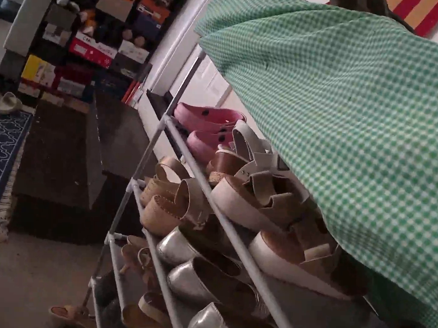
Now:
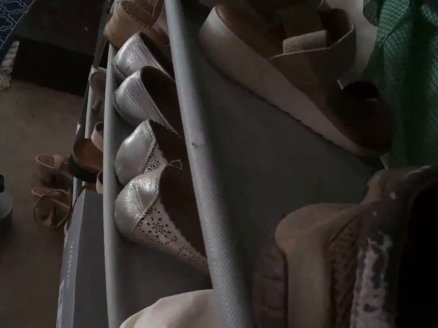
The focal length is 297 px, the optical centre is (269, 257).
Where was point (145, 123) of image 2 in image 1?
[211, 305]
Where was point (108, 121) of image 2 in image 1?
[169, 300]
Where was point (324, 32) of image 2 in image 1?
[328, 245]
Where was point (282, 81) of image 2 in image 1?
[305, 274]
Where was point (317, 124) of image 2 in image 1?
[325, 291]
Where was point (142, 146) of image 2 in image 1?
[213, 324]
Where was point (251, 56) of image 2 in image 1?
[288, 266]
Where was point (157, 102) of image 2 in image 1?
[205, 283]
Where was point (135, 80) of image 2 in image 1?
[189, 269]
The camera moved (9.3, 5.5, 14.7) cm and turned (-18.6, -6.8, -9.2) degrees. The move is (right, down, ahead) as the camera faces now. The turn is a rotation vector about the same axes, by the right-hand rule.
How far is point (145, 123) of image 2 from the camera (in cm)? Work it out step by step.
Match in image 1: (211, 305)
Lens distortion: too large to triangulate
Depth by eye ~ 28.0 cm
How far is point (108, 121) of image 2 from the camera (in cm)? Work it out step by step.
Match in image 1: (169, 300)
Lens distortion: too large to triangulate
Depth by eye ~ 33.5 cm
